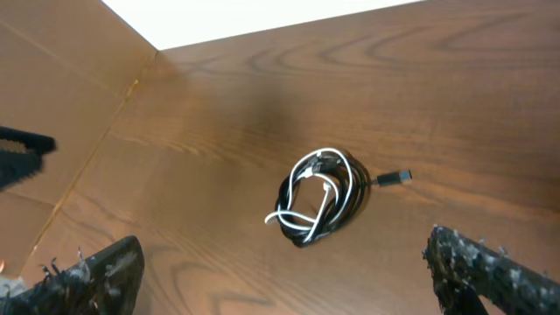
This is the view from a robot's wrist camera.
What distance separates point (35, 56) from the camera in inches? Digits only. 30.1
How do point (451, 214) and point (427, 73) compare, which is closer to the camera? point (451, 214)
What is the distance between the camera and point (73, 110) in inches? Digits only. 33.4
